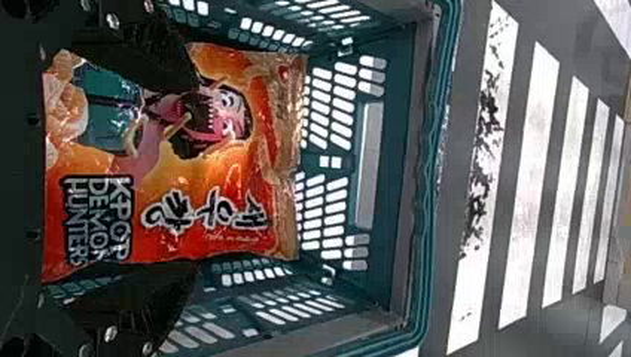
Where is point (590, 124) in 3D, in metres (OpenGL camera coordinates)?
(2.977, 0.574, -3.468)

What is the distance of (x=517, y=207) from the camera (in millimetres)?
2502

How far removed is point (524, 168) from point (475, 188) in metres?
0.768

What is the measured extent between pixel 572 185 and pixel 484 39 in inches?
88.99

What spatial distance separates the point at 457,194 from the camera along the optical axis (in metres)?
1.942

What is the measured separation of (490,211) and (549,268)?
1512mm

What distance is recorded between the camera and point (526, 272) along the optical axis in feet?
8.969

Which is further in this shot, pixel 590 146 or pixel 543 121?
pixel 590 146

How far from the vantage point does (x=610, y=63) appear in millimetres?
3738

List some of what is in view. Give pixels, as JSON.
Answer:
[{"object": "orange bag", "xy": [223, 231]}, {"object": "crate", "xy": [395, 275]}]

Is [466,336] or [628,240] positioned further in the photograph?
[628,240]

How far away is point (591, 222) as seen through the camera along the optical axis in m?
3.856

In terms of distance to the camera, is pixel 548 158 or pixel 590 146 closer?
pixel 548 158

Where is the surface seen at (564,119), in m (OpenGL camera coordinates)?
(2.311, 0.532, -2.966)

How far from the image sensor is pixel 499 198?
7.503 ft

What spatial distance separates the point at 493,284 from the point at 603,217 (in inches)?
122.22

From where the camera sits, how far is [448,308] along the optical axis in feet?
6.579

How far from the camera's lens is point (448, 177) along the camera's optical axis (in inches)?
73.48
